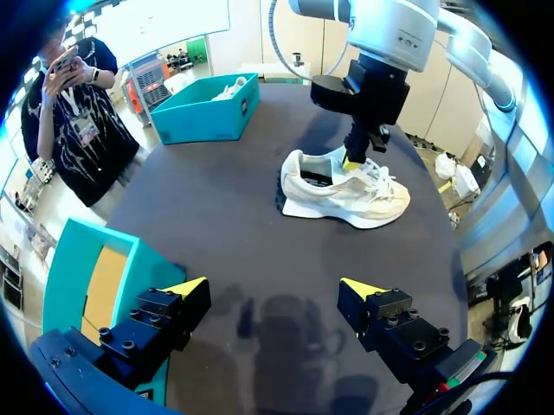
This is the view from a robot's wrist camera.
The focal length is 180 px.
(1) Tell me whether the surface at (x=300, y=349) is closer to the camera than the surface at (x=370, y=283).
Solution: yep
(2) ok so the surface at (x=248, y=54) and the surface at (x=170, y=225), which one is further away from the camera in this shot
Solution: The surface at (x=248, y=54), I'd say.
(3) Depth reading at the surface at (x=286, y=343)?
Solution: That's 22.8 centimetres.
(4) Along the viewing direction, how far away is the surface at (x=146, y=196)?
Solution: 40.7 centimetres.
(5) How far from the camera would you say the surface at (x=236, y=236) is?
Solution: The camera is 33.9 centimetres from the surface at (x=236, y=236).
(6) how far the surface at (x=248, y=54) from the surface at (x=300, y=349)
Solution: Around 278.0 centimetres.
